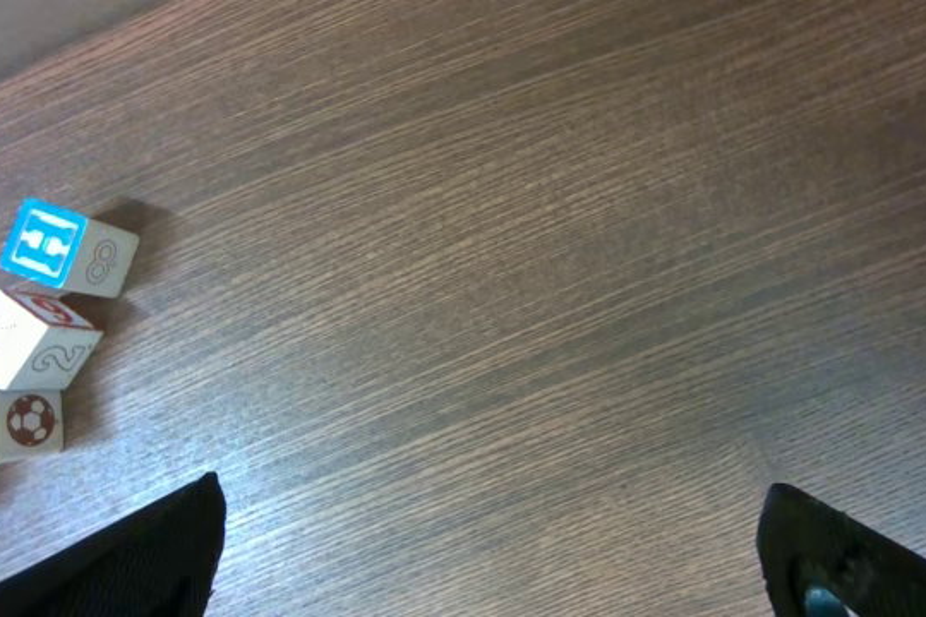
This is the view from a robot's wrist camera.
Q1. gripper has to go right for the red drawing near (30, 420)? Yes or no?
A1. No

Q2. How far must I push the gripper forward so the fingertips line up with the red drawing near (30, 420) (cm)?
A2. 11.0 centimetres

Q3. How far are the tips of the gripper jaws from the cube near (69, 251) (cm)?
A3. 21.3 centimetres

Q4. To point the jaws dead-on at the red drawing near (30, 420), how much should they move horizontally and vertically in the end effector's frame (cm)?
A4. Left: 18.8 centimetres / down: 6.3 centimetres

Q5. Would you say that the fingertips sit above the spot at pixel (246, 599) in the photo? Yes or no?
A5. Yes

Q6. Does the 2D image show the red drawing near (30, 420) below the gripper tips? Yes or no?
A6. No

